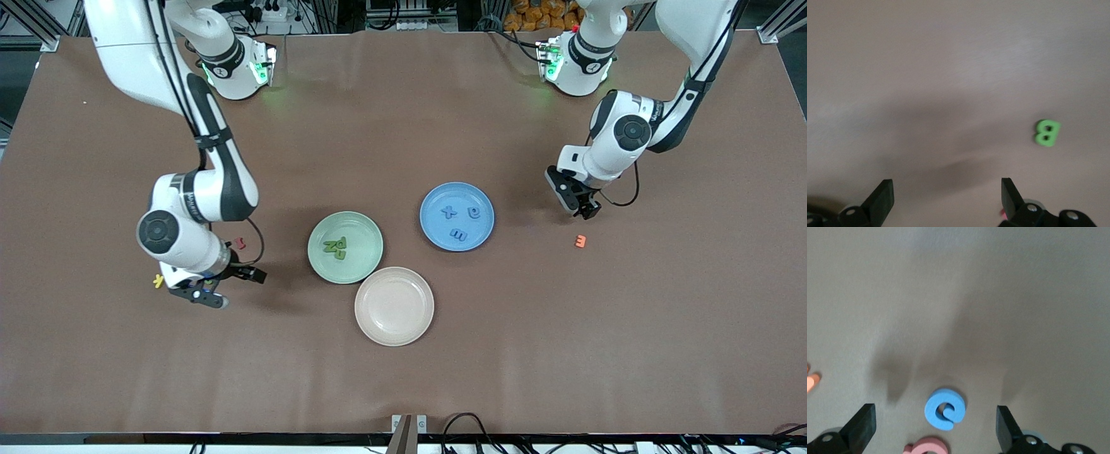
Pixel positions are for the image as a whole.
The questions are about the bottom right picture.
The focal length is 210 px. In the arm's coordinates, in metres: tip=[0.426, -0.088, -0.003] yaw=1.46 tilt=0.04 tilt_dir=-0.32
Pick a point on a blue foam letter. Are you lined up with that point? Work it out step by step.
Blue foam letter: pixel (945, 408)
Going straight down, the gripper lands at: (936, 415)
Error right in the picture ≈ 0.007 m
Error up in the picture ≈ 0.006 m
Picture right, in the arm's axes = (cos(yaw), sin(yaw)) = (cos(1.46), sin(1.46)) = (0.111, 0.994)
Picture up, in the arm's axes = (-sin(yaw), cos(yaw)) = (-0.994, 0.111)
Move = error right * picture right + error up * picture up = 0.007 * (0.111, 0.994) + 0.006 * (-0.994, 0.111) = (-0.005, 0.008) m
New position = tip + move = (0.426, -0.088) + (-0.005, 0.008) = (0.421, -0.080) m
Distance to move = sqrt((-0.005)^2 + 0.008^2) = 0.009 m
Lined up (within 0.02 m)? 0.009 < 0.02, so yes
